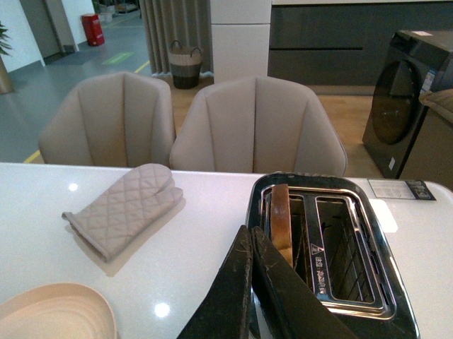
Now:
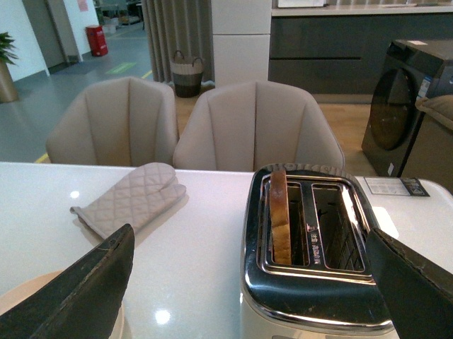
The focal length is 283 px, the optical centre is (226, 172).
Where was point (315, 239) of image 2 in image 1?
[320, 264]
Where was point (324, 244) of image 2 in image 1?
[328, 260]
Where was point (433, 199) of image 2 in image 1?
[440, 203]
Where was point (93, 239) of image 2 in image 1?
[85, 247]
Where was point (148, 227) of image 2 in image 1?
[143, 234]
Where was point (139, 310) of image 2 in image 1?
[133, 326]
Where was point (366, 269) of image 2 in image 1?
[376, 300]
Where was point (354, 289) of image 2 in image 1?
[363, 325]
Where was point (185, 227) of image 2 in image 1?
[181, 233]
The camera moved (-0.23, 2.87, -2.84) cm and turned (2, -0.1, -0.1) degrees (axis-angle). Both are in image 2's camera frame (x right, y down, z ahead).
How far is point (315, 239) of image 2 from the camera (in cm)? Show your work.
Same point in image 1: (320, 264)
Lens distortion: small
Without the rotation = (320, 264) rotated by (-2, 0.1, 0.1) degrees = (322, 275)
Shift in y = 275 − 239 = 36 px
Pixels from centre = 275 − 172 = 103 px
Depth = (focal length × move down − pixels from centre × move ahead) / shift = (283 × 2.87 − 103 × (-2.84)) / 36 = (812.21 − (-292.52)) / 36 = 1104.73 / 36 = 30.7 cm
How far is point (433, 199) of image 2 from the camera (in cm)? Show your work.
Same point in image 1: (440, 203)
Lens distortion: small
Without the rotation = (440, 203) rotated by (-2, 0.1, 0.1) degrees = (442, 213)
Shift in y = 213 − 199 = 14 px
Pixels from centre = 213 − 172 = 41 px
Depth = (focal length × move down − pixels from centre × move ahead) / shift = (283 × 2.87 − 41 × (-2.84)) / 14 = (812.21 − (-116.44)) / 14 = 928.65 / 14 = 66.3 cm
